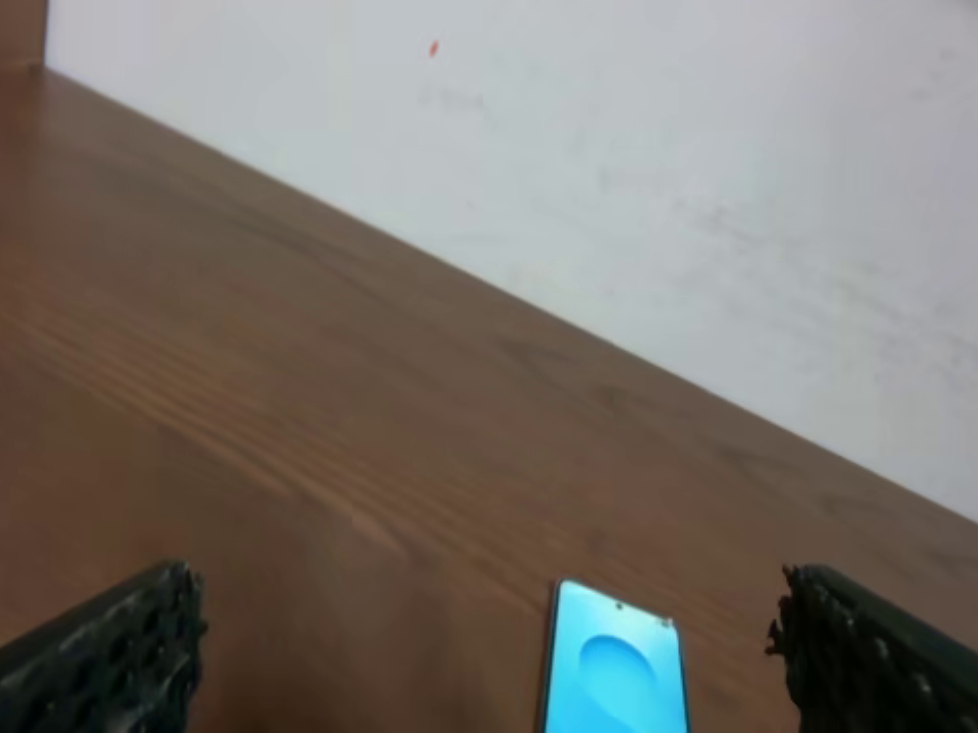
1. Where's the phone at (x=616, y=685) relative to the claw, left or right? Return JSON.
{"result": "right"}
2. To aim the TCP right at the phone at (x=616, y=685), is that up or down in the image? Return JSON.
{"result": "down"}
